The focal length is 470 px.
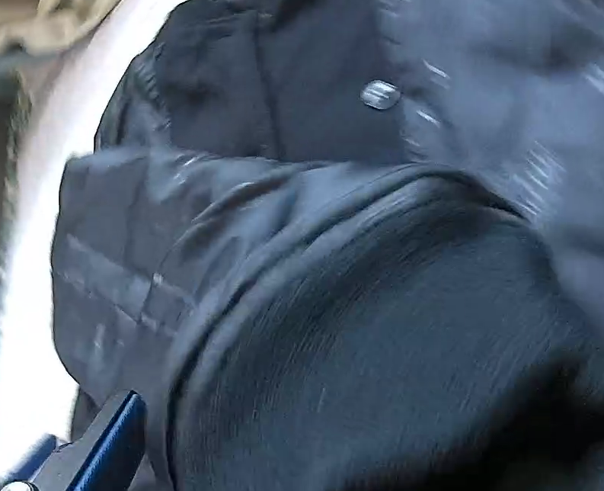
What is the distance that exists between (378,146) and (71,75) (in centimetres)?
69.5

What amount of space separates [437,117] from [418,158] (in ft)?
0.057

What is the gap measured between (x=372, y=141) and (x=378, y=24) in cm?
6.6

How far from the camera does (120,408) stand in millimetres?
92

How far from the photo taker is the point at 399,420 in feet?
0.245

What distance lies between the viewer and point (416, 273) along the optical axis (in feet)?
0.289

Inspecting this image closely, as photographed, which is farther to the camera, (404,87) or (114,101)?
(114,101)

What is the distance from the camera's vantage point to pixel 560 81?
121 millimetres

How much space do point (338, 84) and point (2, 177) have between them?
3.480ft

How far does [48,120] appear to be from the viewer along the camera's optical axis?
0.721 m

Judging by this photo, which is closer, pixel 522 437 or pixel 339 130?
pixel 522 437

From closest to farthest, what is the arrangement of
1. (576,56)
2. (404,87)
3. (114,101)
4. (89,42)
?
1. (576,56)
2. (404,87)
3. (114,101)
4. (89,42)

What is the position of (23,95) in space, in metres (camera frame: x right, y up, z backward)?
(-0.661, 0.368, -0.940)

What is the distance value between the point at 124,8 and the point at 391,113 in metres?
0.547

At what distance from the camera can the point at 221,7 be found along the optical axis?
0.310 meters

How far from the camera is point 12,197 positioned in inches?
32.42

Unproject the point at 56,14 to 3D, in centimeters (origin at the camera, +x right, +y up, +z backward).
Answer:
(-45.0, 43.4, -70.9)

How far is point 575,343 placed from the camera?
7.2cm

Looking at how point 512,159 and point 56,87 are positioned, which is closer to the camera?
point 512,159

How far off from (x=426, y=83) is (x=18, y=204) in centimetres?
82.2

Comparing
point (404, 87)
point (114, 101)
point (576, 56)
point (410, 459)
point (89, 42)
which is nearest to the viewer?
point (410, 459)

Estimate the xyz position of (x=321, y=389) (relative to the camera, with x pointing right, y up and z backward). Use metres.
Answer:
(0.004, -0.026, -0.083)

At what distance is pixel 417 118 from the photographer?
0.565 ft
